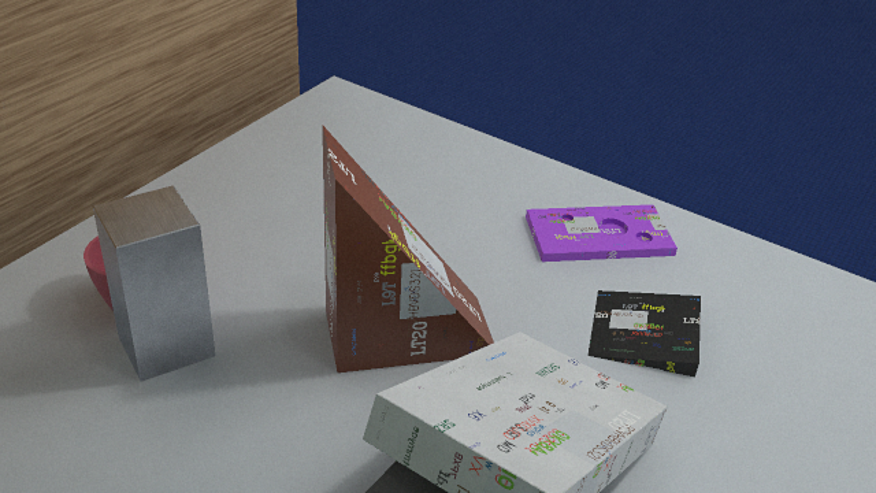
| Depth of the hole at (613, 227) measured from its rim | 0.6 centimeters |
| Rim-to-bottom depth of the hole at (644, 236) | 0.5 centimeters |
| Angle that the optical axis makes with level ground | 37° |
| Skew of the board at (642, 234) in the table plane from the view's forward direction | 79° |
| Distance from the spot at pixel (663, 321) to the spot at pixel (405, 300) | 21.9 centimeters |
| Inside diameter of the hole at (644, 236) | 1.5 centimeters |
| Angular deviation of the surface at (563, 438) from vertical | 67° |
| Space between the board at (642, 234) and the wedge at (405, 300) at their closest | 7.7 centimeters |
